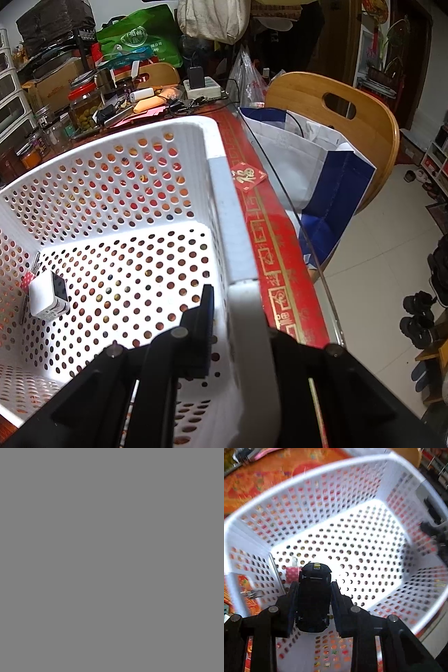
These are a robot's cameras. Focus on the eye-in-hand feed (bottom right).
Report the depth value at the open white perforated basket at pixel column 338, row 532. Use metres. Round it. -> 0.25 m
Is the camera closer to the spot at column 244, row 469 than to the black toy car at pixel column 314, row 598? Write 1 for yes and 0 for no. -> 0
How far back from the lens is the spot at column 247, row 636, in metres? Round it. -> 0.06 m
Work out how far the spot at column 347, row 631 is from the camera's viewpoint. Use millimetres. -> 67 mm
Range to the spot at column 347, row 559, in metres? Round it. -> 0.24 m
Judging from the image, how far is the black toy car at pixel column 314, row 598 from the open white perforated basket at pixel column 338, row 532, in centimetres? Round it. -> 16 cm
